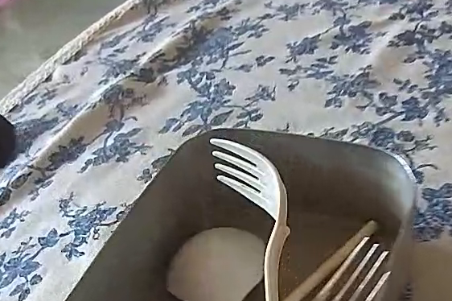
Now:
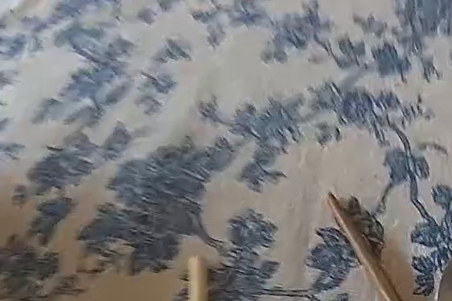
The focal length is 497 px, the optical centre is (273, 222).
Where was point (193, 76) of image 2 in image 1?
out of view
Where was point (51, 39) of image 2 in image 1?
[450, 110]
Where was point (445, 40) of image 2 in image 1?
out of view
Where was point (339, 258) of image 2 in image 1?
out of view
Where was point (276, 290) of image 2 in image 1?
out of view
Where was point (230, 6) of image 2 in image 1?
out of view
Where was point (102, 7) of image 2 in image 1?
out of view
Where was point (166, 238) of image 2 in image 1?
out of view
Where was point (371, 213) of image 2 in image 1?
out of view
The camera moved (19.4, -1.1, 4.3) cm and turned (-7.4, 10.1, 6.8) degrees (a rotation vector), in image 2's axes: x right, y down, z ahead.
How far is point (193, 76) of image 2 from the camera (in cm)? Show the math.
In image 1: out of view, so can't triangulate
Depth ≈ 23.7 cm
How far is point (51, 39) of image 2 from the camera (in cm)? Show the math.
In image 1: (450, 110)
Lens distortion: too large to triangulate
Depth ≈ 27.7 cm
